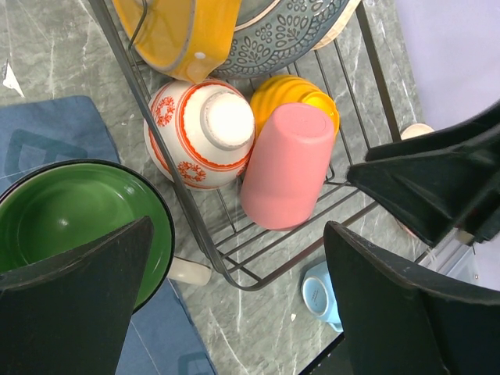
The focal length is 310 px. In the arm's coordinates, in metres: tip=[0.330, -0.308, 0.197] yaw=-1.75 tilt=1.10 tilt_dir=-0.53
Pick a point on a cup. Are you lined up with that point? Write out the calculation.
Cup: pixel (289, 162)
Going straight down, the gripper lands at: (143, 223)
Error right in the image ~ 0.081 m
Error up in the image ~ 0.050 m
Image right, in the arm's axes = (cos(yaw), sin(yaw)) = (cos(-1.75), sin(-1.75)) = (-0.178, -0.984)
Image up, in the arm's axes = (-sin(yaw), cos(yaw)) = (0.984, -0.178)
Move = error right * image right + error up * image up = 0.081 * (-0.178, -0.984) + 0.050 * (0.984, -0.178) = (0.035, -0.089) m
Target = tip + move = (0.330, -0.308) + (0.035, -0.089) = (0.365, -0.397) m
Distance to move = sqrt(0.035**2 + (-0.089)**2) = 0.096 m
Lined up (within 0.02 m)? 0.096 >= 0.02, so no
